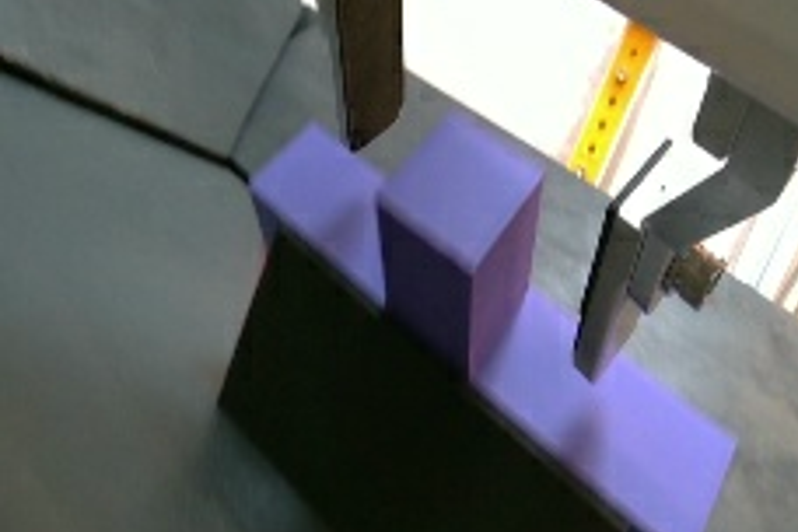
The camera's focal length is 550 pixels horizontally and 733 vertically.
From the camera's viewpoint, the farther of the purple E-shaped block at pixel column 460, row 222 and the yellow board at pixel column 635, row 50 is the yellow board.
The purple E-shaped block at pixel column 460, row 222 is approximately 4 centimetres in width.
